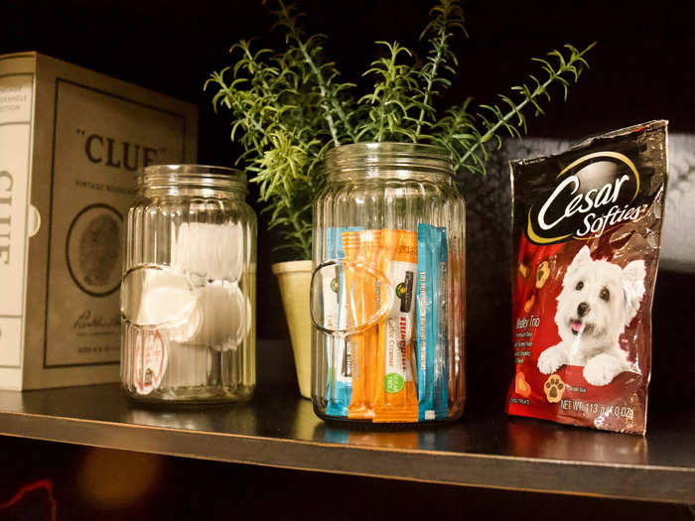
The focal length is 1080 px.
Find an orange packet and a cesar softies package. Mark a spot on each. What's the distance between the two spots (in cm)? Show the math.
Orange packet: pixel (397, 332), depth ≈ 64.3 cm
Cesar softies package: pixel (587, 279), depth ≈ 66.6 cm
Offset in the image plane ≈ 12.2 cm
Depth offset = 66.6 - 64.3 = 2.3 cm
Straight-line distance = √(offset in the image plane² + depth offset²) = √(12.2² + 2.3²) = 12.4 cm
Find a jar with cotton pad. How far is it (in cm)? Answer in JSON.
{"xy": [190, 288], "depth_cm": 74.0}
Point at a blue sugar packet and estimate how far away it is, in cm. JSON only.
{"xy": [432, 323], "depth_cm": 65.3}
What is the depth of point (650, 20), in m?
0.786
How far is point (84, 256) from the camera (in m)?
0.857
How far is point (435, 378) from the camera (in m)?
0.654
